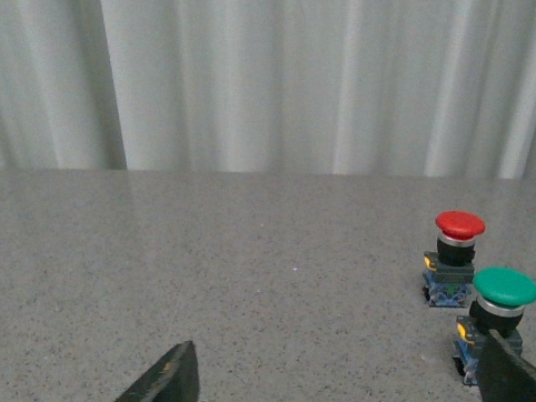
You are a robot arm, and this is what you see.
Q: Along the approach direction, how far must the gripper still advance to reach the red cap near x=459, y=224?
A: 0.237 metres
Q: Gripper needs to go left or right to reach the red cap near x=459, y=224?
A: right
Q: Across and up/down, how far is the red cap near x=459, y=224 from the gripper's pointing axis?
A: right 0.124 metres and down 0.085 metres
